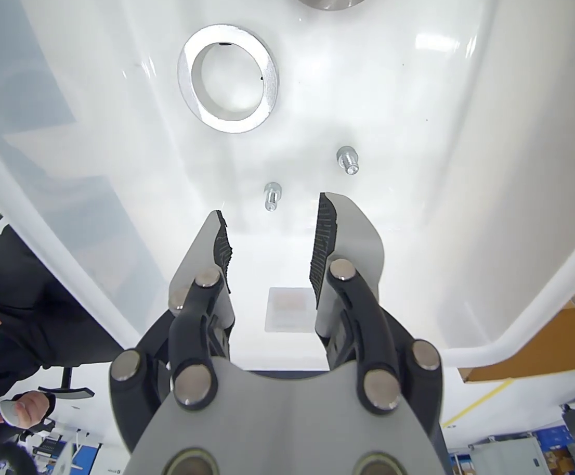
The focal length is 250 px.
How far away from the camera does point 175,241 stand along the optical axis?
21.5cm

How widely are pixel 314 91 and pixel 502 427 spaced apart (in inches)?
232.69

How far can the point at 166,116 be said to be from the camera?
14.2 centimetres

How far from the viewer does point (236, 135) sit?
0.15m

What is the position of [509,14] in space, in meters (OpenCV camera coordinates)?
(0.107, -0.106, 0.097)

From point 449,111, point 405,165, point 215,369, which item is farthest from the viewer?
point 405,165

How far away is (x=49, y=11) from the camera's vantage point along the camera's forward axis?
106mm

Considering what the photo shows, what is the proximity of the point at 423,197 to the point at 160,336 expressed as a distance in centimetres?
17.3

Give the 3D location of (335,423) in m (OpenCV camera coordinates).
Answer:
(0.010, 0.040, 0.055)

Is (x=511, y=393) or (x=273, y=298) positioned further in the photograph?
(x=511, y=393)

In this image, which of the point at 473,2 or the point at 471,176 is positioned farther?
the point at 471,176

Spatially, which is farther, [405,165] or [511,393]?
[511,393]

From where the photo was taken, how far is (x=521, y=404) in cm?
298.6

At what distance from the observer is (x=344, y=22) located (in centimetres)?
10.6

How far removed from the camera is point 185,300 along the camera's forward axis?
8.1 cm

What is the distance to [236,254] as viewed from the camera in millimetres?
222

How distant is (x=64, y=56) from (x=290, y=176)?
143 millimetres

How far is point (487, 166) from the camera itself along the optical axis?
0.15m

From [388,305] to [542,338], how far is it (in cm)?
17.2

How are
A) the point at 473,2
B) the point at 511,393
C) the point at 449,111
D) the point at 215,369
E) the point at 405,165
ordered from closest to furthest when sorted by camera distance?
the point at 215,369, the point at 473,2, the point at 449,111, the point at 405,165, the point at 511,393

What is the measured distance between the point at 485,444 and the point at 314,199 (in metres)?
6.86

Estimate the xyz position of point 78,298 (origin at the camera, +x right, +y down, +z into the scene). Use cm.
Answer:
(-8.3, 2.4, 9.8)

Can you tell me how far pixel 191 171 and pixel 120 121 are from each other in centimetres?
5.0
